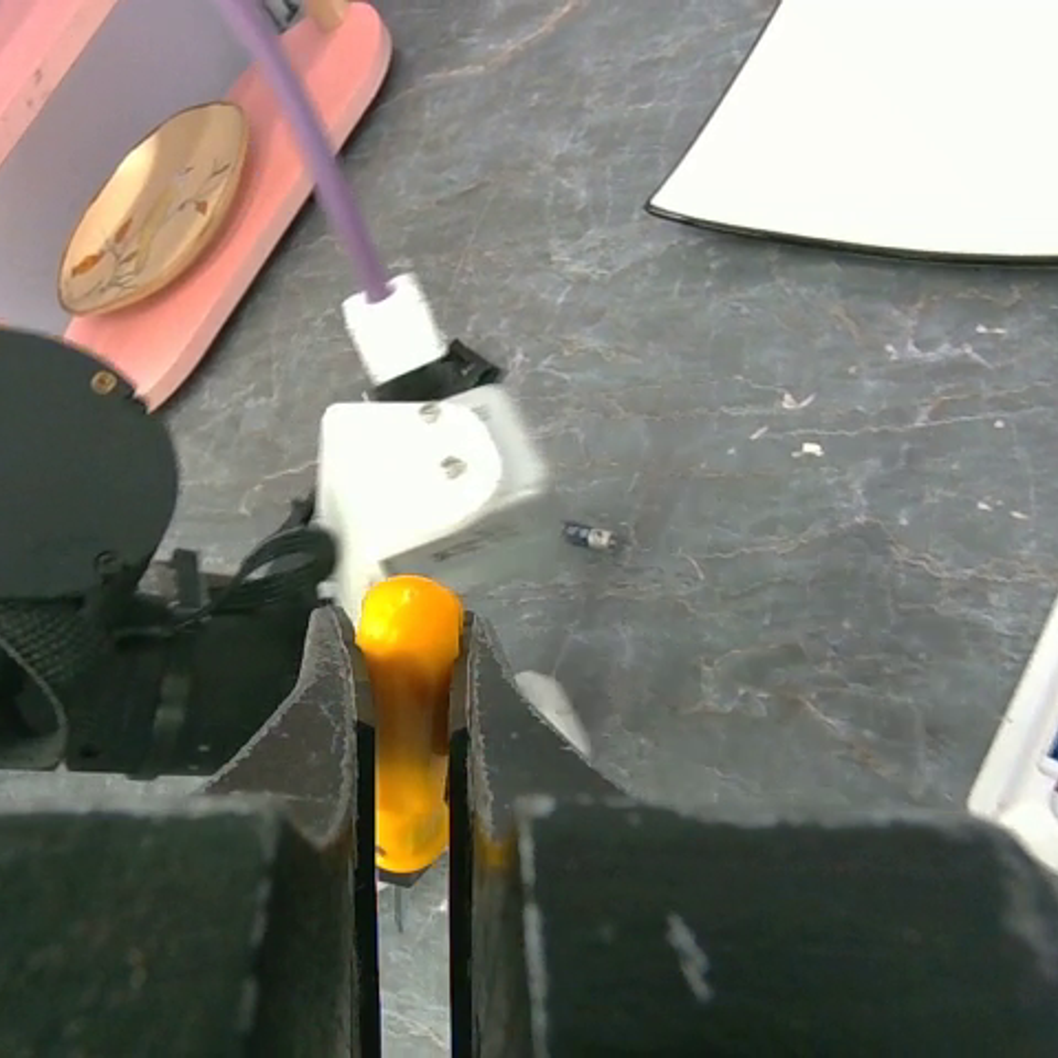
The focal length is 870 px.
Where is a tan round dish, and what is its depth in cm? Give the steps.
Position in the image: (155, 219)
Opposite edges: (83, 313), (237, 107)
Size in the image = sqrt((237 - 83)^2 + (313 - 107)^2) = 257 px
Actual size ≈ 19.2 cm
Depth = focal length * actual size / size in the image = 870 * 19.2 / 257 = 65.0 cm
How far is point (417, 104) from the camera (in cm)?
60.7
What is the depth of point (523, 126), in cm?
52.9
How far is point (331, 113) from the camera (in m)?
0.610
